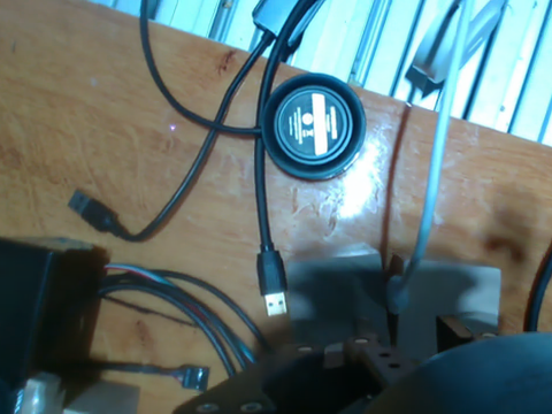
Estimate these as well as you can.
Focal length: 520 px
**Give me the depth of point (306, 100).**
29.3 cm

**For this image, determine the depth of point (76, 163).**
33.0 cm

**Estimate the distance from the camera to point (235, 345).**
30.2 cm

**Does the gap between the lens and point (408, 73) exceed 20 cm?**
Yep

**I want to know how far point (202, 54) is from the camera.**
32.3 cm

**How far away does point (211, 289) sit from the point where this was shot?**
31.4 cm

**Looking at this photo, what's the depth of point (140, 230)?**
32.4 cm

